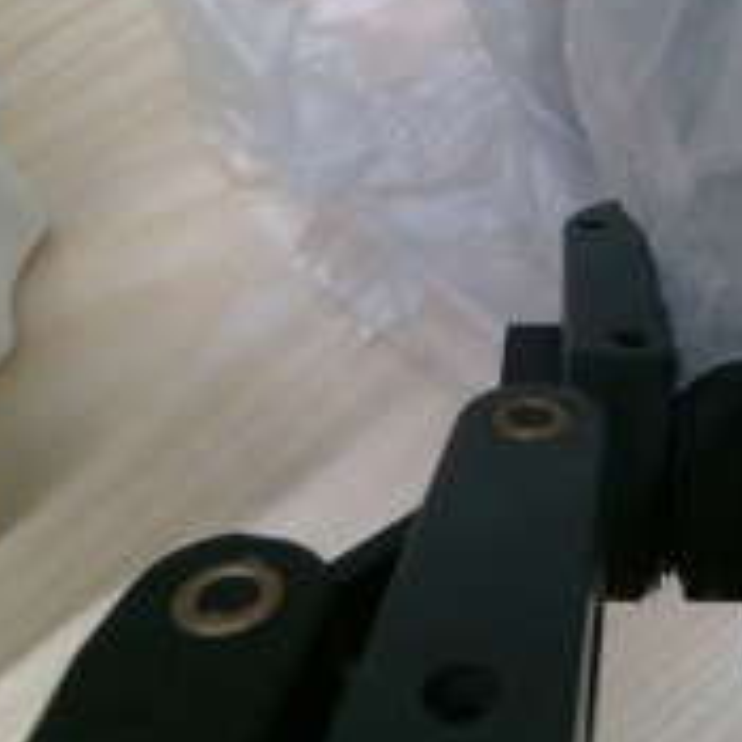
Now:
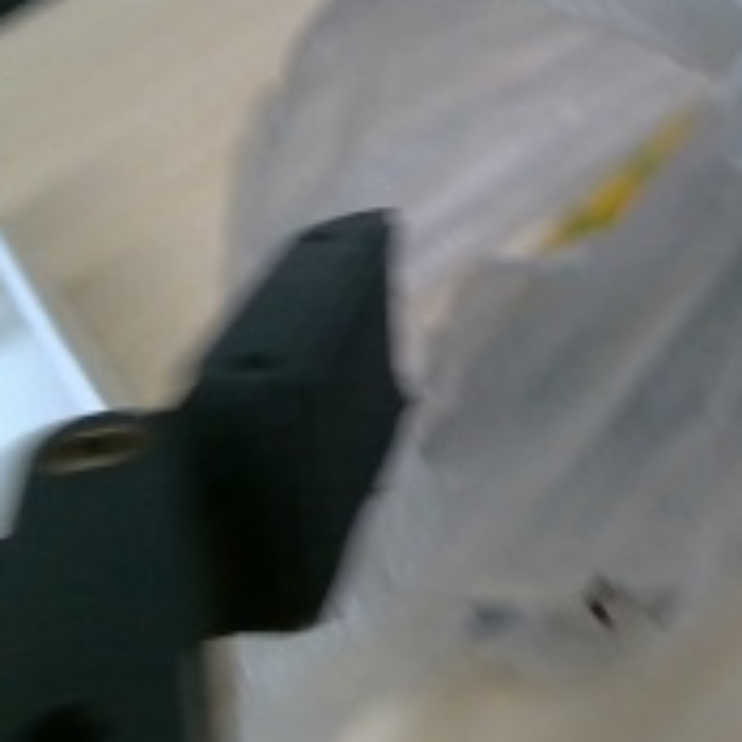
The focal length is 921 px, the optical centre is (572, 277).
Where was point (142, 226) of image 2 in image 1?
out of view
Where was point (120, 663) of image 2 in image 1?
on the gripper
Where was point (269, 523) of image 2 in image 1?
on the gripper
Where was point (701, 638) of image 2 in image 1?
out of view
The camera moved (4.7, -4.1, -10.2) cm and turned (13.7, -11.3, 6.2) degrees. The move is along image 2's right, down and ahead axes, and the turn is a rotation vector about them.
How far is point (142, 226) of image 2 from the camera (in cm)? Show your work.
In image 1: out of view, so can't triangulate
Depth ~ 35.0 cm
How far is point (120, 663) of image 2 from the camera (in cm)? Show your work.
In image 1: it moves with the camera, so can't triangulate
Depth ~ 5.3 cm
